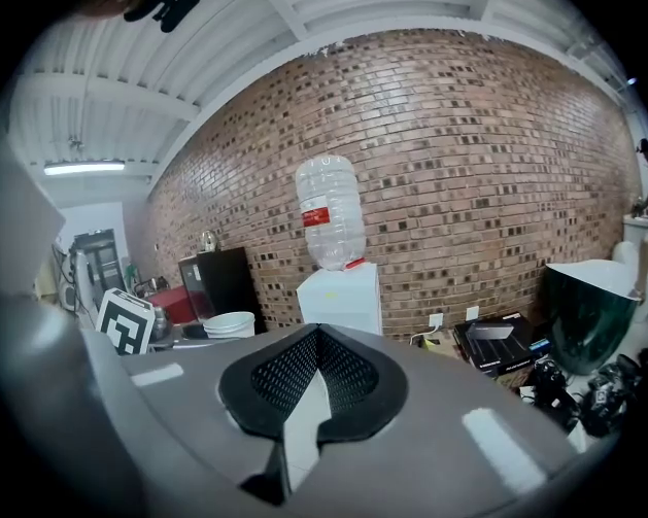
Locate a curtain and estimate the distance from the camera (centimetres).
I can't answer that: there isn't a curtain in the photo.
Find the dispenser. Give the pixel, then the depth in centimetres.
342,299, 52.7 cm
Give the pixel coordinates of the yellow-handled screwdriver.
The camera can't see the yellow-handled screwdriver from here.
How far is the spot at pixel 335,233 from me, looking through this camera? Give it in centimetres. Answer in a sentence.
The depth is 53.2 cm.
